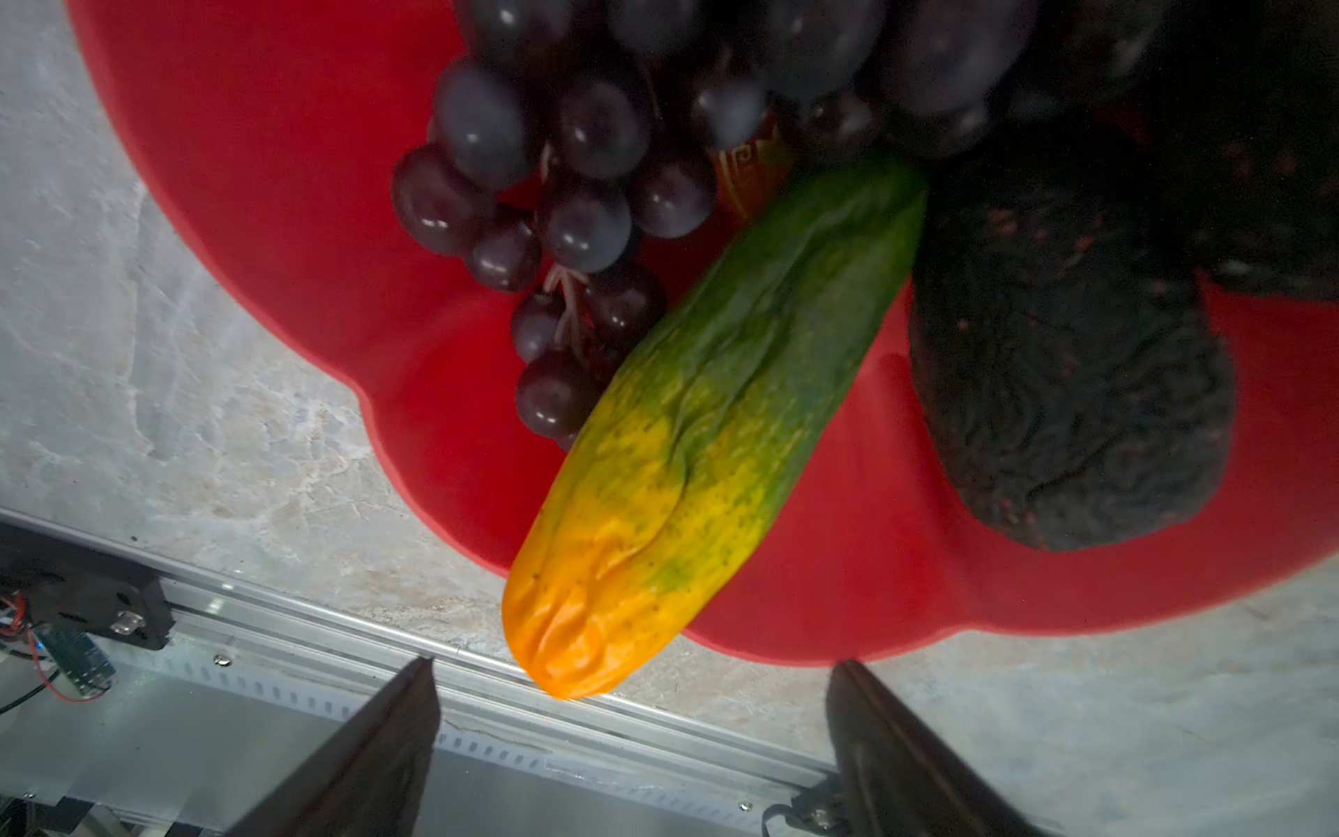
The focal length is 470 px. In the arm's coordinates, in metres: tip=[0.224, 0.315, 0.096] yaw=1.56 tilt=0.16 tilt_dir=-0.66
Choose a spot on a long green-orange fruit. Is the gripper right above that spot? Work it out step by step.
Long green-orange fruit: pixel (724, 405)
Going straight down, the gripper lands at: (653, 429)
Gap right in the picture ~ 0.014 m
Gap up in the picture ~ 0.049 m
Picture right, in the arm's axes = (cos(yaw), sin(yaw)) = (cos(1.56), sin(1.56)) = (0.011, 1.000)
Picture up, in the arm's axes = (-sin(yaw), cos(yaw)) = (-1.000, 0.011)
Move = gap right * picture right + gap up * picture up = 0.014 * (0.011, 1.000) + 0.049 * (-1.000, 0.011) = (-0.049, 0.015) m
New position = tip + move = (0.224, 0.315) + (-0.049, 0.015) = (0.175, 0.330) m
Distance to move = sqrt((-0.049)**2 + 0.015**2) = 0.051 m
Lined up (within 0.02 m)? 0.051 >= 0.02, so no
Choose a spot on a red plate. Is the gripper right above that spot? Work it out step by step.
Red plate: pixel (253, 182)
Going straight down, the gripper lands at: (653, 429)
Gap right in the picture ~ -0.073 m
Gap up in the picture ~ 0.080 m
Picture right, in the arm's axes = (cos(yaw), sin(yaw)) = (cos(1.56), sin(1.56)) = (0.011, 1.000)
Picture up, in the arm's axes = (-sin(yaw), cos(yaw)) = (-1.000, 0.011)
Move = gap right * picture right + gap up * picture up = -0.073 * (0.011, 1.000) + 0.080 * (-1.000, 0.011) = (-0.081, -0.072) m
New position = tip + move = (0.224, 0.315) + (-0.081, -0.072) = (0.143, 0.243) m
Distance to move = sqrt((-0.081)**2 + (-0.072)**2) = 0.108 m
Lined up (within 0.02 m)? 0.108 >= 0.02, so no
